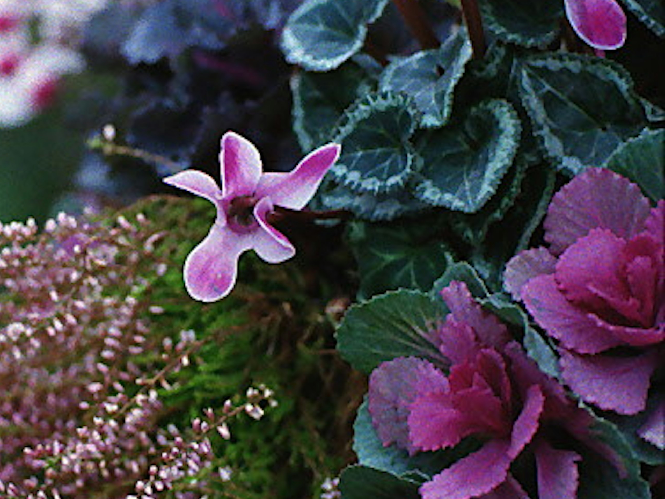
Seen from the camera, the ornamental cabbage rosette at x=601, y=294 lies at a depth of 708 millimetres.
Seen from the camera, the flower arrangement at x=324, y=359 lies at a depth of 849 millimetres.
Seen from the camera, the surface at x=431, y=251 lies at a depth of 802 millimetres.
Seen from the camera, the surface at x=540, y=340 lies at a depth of 715 millimetres.
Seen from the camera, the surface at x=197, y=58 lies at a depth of 914 millimetres.
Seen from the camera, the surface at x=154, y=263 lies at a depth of 855 millimetres.
